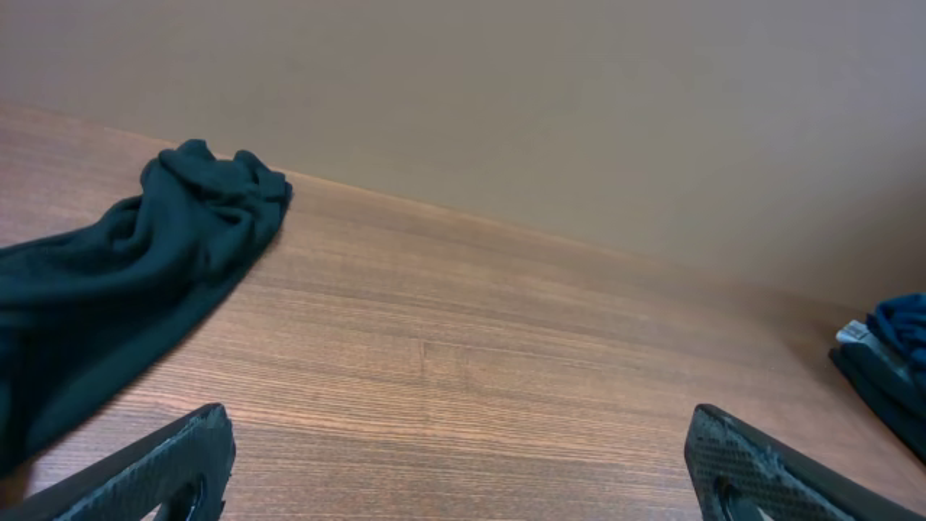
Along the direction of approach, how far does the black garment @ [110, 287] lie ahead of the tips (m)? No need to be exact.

Around 0.17 m.

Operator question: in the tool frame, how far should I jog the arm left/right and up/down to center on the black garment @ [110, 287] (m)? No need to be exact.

Left 0.21 m, then down 0.06 m.

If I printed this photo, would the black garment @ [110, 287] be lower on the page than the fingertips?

No.

